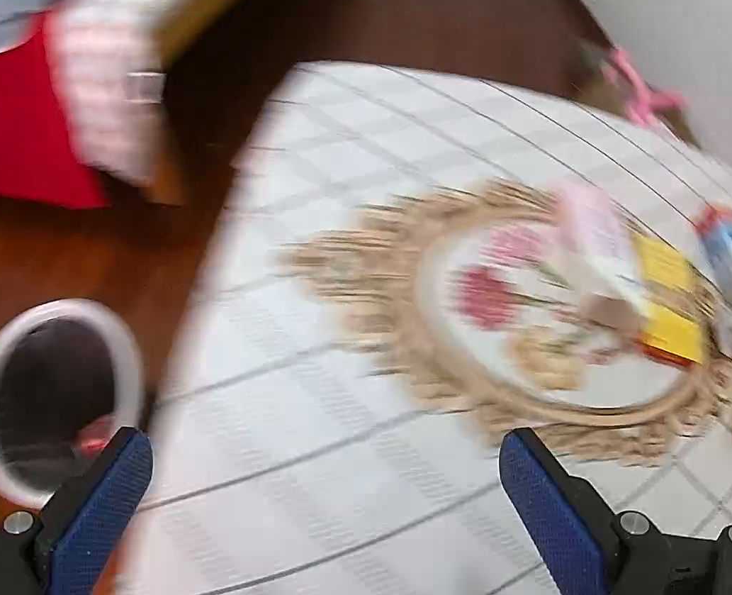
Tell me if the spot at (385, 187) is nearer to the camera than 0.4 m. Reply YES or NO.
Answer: YES
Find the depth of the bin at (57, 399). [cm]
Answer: Approximately 49.5 cm
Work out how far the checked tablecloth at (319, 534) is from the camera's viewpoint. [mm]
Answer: Approximately 200 mm
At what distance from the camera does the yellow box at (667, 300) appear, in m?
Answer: Approximately 0.267 m
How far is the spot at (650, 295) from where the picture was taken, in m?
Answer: Approximately 0.268 m
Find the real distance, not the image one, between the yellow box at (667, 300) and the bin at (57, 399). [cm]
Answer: Approximately 71.5 cm
